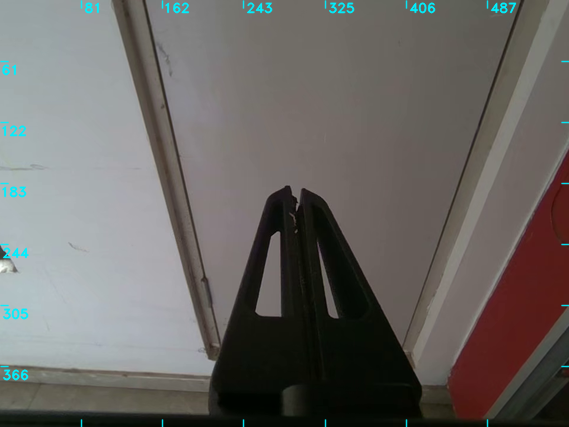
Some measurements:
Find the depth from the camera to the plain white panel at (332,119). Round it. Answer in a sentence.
That's 64 cm.
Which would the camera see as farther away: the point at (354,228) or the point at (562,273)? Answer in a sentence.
The more distant is the point at (354,228).
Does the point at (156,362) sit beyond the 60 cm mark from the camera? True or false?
true
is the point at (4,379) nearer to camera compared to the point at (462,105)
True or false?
false
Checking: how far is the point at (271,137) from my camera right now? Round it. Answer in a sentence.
The point at (271,137) sits about 66 cm away.
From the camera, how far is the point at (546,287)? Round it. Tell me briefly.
Roughly 66 cm from the viewpoint.
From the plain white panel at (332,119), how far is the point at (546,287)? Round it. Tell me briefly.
45 cm or so.
